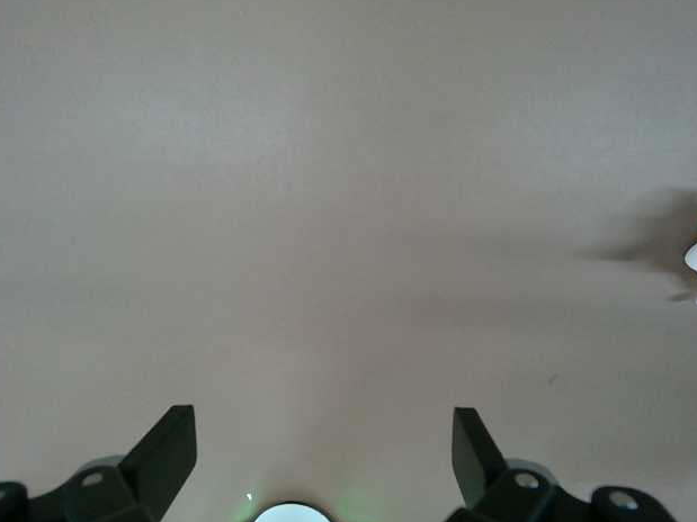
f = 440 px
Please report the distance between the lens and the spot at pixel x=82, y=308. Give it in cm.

Depth: 64.9 cm.

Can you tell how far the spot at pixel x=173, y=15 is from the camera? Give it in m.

About 0.566 m.

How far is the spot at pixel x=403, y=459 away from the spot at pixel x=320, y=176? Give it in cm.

45.7 cm or so.

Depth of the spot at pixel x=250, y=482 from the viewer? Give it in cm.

Approximately 69.9 cm.

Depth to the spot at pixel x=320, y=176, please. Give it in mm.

That's 601 mm.

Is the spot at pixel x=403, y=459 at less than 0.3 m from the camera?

No.

